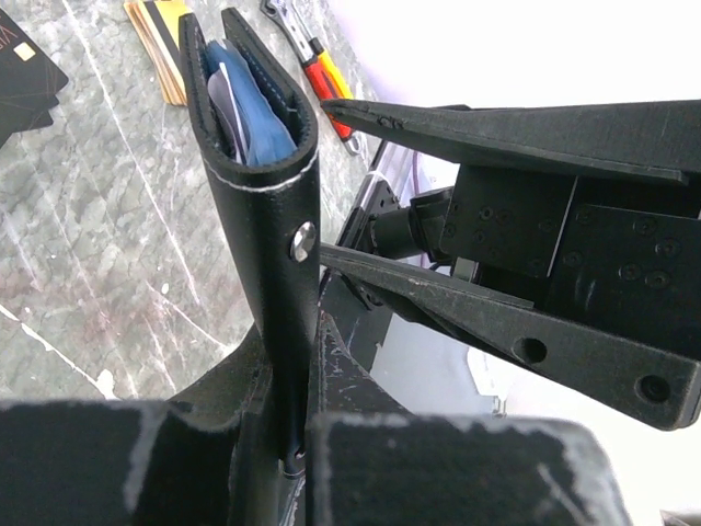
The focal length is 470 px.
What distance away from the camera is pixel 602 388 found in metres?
0.141

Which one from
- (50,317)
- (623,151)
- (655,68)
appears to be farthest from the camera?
(655,68)

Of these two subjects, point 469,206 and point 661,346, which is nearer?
point 661,346

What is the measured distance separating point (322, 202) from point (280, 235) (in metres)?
0.486

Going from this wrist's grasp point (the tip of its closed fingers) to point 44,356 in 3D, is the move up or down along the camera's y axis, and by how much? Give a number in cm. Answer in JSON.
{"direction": "down", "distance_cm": 3.7}

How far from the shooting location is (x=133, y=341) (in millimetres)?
315

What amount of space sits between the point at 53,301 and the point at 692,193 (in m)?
0.315

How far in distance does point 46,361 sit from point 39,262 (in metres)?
0.059

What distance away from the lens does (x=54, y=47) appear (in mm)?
309

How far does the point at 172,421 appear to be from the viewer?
0.111ft

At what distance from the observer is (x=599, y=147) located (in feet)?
0.460

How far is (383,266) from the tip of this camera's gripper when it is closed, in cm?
3.1

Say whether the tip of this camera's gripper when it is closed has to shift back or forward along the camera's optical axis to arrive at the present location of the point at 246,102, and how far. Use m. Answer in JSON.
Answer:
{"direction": "back", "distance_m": 0.073}

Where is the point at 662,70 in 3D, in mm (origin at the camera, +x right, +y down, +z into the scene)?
(422, -261, 664)

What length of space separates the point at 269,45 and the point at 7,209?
35.7cm

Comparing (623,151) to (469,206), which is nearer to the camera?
(623,151)

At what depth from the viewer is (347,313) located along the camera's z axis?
0.542 metres

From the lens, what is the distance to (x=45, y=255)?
277 mm

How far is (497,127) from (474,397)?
75.8 cm

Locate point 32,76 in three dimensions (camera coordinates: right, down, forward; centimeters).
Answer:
(-20.0, -11.8, 28.4)

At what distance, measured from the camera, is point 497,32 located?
68.2cm

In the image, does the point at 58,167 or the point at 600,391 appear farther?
the point at 58,167

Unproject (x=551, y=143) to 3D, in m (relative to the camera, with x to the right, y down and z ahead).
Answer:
(0.059, -0.035, 0.142)

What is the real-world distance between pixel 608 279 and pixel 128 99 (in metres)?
0.345

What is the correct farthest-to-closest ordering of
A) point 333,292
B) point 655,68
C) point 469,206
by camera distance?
point 655,68 → point 333,292 → point 469,206

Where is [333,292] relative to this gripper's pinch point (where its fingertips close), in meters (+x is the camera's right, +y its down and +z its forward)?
(-0.004, 0.014, 0.379)

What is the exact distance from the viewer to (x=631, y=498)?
1.987m
